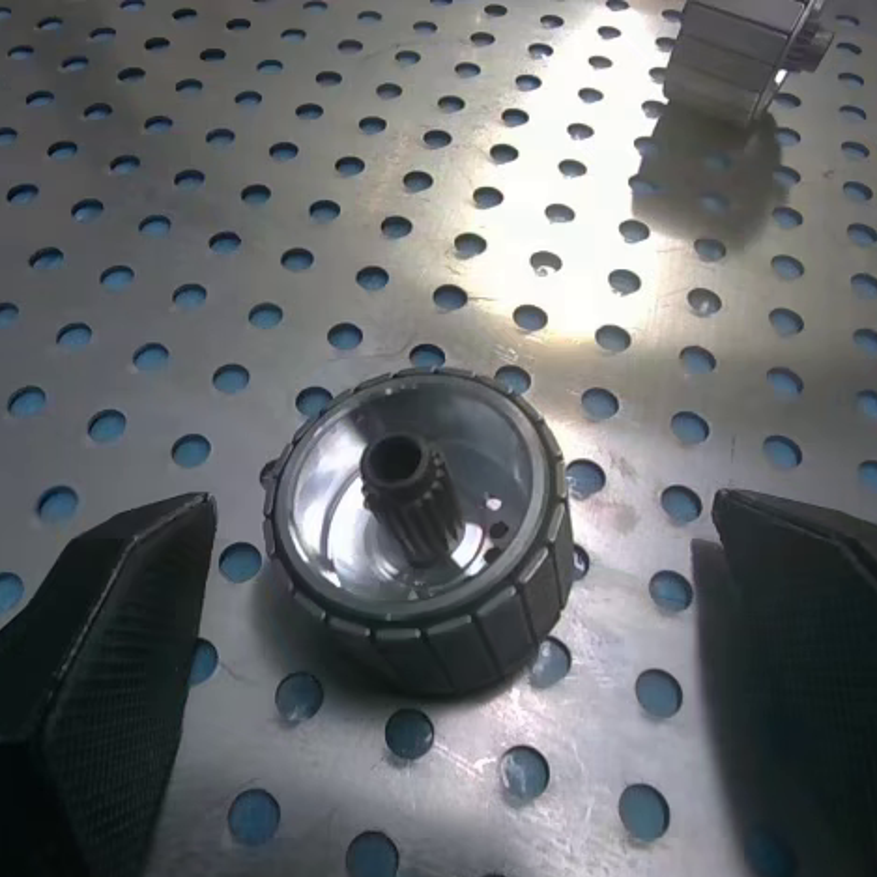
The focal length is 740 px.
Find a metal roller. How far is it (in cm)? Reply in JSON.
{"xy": [419, 526], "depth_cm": 8.1}
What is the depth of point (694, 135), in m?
0.164
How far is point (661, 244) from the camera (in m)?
0.144
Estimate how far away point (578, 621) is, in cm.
10.1
